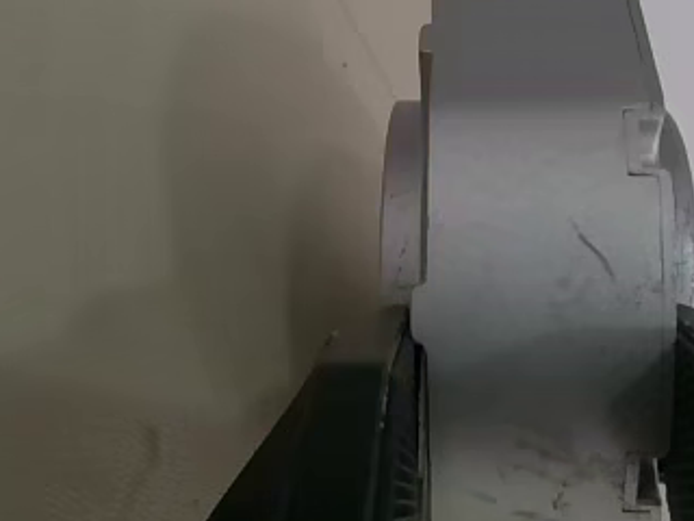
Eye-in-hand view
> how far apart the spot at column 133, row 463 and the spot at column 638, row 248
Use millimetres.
66 mm
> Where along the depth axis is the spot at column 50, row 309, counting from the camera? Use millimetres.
110 mm
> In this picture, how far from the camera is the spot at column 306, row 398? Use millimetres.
74 mm
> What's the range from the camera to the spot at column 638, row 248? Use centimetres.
8.2 cm
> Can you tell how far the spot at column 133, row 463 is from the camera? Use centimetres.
10.8 cm
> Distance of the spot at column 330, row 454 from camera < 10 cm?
yes
